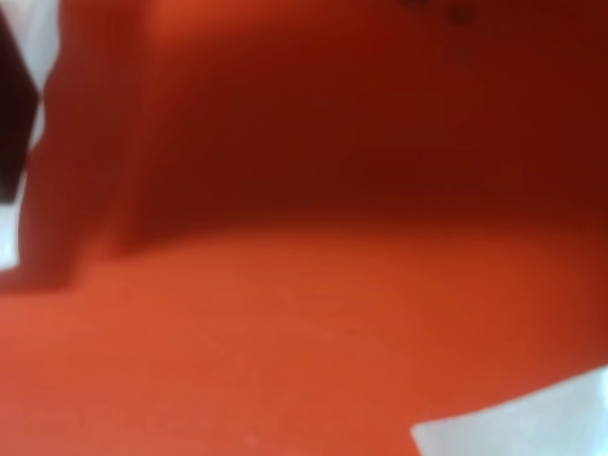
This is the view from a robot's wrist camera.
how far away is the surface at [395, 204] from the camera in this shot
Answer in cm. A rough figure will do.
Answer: Close to 12 centimetres.
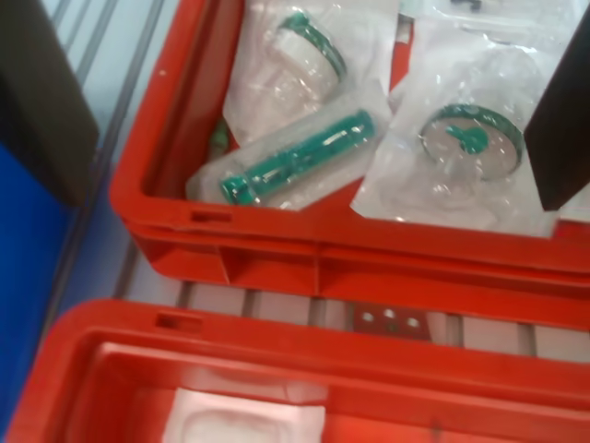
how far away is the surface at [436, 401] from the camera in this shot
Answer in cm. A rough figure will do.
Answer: Close to 25 centimetres.
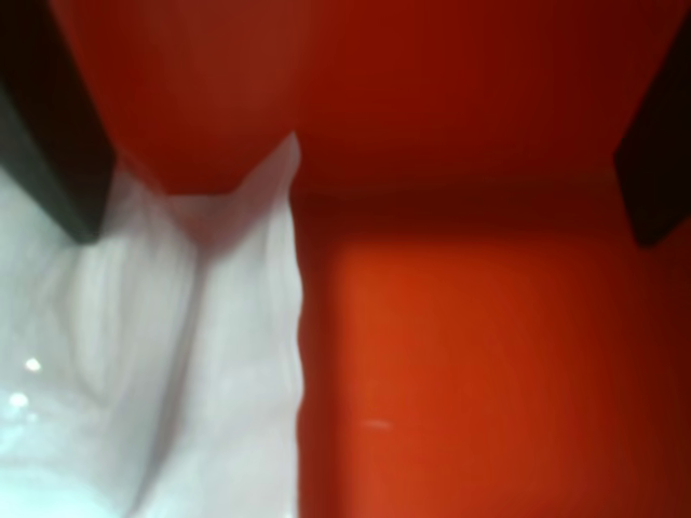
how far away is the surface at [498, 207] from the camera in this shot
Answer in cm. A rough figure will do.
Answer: Close to 12 centimetres.
